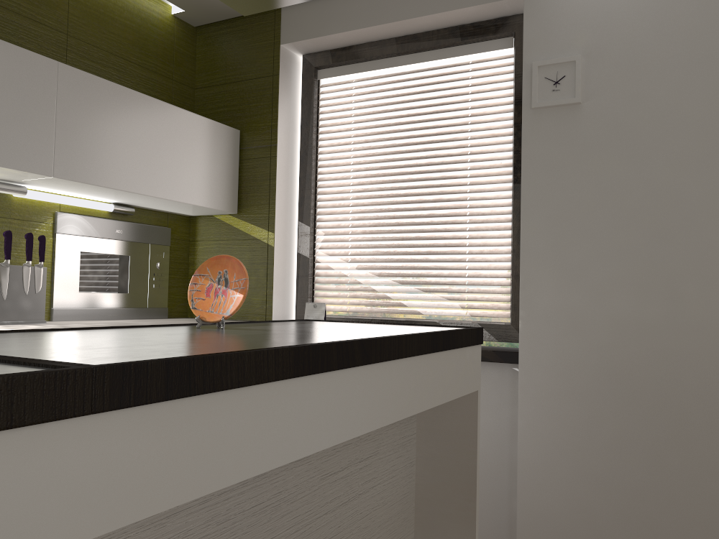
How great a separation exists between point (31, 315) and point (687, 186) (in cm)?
246

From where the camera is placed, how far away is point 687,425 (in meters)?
2.19

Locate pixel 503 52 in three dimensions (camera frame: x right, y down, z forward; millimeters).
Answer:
(3100, -4662, 13731)

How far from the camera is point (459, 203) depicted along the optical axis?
13.2 meters

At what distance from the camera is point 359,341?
1279 millimetres

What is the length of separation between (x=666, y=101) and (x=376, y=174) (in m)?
1.35

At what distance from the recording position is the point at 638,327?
2272mm

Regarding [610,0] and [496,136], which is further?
[496,136]

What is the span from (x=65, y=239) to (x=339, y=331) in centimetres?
167

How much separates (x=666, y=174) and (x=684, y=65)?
1.27 feet

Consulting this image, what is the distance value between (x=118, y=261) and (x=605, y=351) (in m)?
2.16

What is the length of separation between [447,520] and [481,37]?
6.75 ft

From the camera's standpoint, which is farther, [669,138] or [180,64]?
[180,64]

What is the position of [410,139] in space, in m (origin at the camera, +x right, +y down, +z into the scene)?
(1.02, -2.60, 12.80)

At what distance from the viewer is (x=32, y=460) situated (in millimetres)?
656

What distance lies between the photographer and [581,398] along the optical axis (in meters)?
2.35

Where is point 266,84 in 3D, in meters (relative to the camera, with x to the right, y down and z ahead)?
(-0.47, -0.94, 3.24)

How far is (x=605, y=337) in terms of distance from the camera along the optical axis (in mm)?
2322

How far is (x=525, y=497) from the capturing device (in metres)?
2.43

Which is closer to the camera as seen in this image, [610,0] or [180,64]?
[610,0]

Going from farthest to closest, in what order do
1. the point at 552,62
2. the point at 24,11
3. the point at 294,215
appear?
1. the point at 294,215
2. the point at 24,11
3. the point at 552,62

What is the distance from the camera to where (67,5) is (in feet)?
9.08

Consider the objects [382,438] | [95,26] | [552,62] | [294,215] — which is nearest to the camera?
[382,438]
